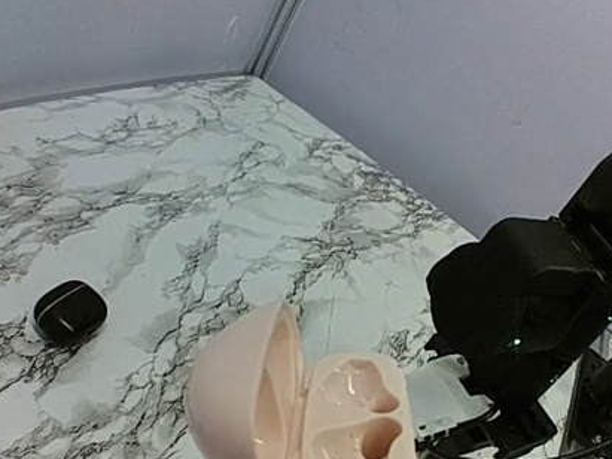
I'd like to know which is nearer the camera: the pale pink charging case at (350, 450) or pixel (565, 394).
the pale pink charging case at (350, 450)
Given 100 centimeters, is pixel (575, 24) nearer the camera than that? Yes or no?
yes
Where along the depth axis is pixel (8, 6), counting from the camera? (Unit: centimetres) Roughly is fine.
46 centimeters
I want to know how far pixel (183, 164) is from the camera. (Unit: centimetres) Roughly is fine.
57 centimeters
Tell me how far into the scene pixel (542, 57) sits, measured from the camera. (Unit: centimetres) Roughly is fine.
66 centimeters
